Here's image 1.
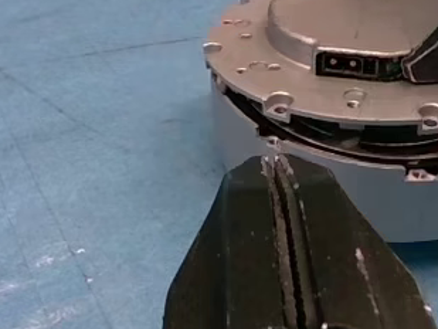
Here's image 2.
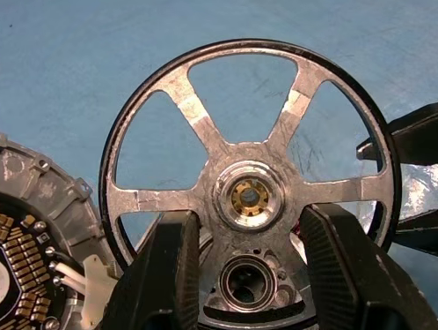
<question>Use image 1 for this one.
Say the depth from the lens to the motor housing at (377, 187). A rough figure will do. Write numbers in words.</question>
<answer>Twelve centimetres</answer>
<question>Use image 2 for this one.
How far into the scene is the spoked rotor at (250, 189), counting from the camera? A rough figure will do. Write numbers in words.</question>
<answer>Nine centimetres</answer>
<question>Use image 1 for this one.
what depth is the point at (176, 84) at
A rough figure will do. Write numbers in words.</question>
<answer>Twenty-one centimetres</answer>
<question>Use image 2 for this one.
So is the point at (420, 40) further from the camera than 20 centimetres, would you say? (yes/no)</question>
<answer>Yes</answer>
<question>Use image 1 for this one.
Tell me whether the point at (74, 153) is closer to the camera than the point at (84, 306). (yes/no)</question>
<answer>No</answer>
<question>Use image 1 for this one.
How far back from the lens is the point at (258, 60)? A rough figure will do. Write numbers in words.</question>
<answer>Fourteen centimetres</answer>
